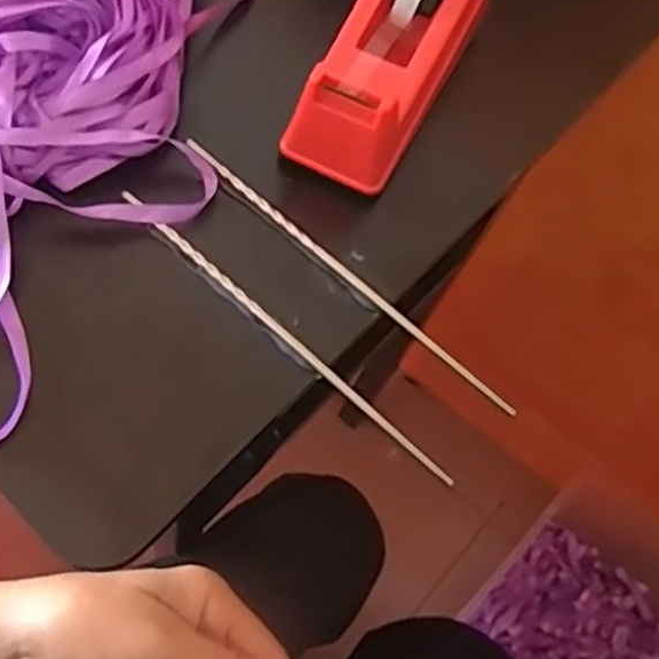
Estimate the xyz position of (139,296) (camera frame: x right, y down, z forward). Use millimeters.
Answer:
(-102, -18, 408)

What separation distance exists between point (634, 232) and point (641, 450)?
381mm

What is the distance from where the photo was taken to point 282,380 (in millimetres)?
393

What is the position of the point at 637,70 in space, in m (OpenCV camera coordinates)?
(0.212, -0.188, 0.626)

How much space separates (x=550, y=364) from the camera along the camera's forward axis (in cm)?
105.7

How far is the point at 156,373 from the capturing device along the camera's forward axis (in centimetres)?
38.8

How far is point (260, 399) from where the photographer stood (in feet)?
1.277

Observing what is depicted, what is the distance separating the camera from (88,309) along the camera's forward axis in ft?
1.329

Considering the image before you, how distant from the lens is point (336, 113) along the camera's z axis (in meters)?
0.405

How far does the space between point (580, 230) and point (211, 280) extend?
487 mm

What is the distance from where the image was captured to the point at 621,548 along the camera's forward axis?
1164mm

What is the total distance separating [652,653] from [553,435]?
28.1 cm

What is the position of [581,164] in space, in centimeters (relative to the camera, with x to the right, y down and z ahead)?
(20.3, -14.1, 72.7)

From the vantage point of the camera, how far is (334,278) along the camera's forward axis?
42.7 centimetres

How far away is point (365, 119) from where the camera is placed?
401 mm

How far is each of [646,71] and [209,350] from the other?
40.8 centimetres

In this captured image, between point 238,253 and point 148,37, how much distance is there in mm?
130
